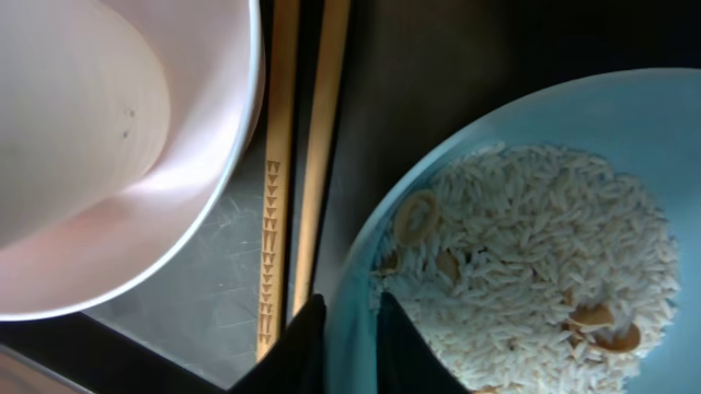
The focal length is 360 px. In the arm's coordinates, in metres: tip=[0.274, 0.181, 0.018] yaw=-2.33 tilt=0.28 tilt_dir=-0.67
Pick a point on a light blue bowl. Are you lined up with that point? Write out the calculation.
Light blue bowl: pixel (624, 115)
Spot straight below the gripper: (349, 283)
Error right in the picture ≈ 0.071 m
Error up in the picture ≈ 0.056 m
Picture right, in the arm's axes = (cos(yaw), sin(yaw)) = (cos(-2.33), sin(-2.33)) = (-0.688, -0.725)
Picture up, in the arm's axes = (-sin(yaw), cos(yaw)) = (0.725, -0.688)
Move = error right * picture right + error up * picture up = 0.071 * (-0.688, -0.725) + 0.056 * (0.725, -0.688) = (-0.008, -0.090) m
Target = tip + move = (0.274, 0.181) + (-0.008, -0.090) = (0.266, 0.091) m
Length of the move = sqrt((-0.008)^2 + (-0.090)^2) = 0.090 m
Lined up (within 0.02 m)? 0.090 >= 0.02, so no
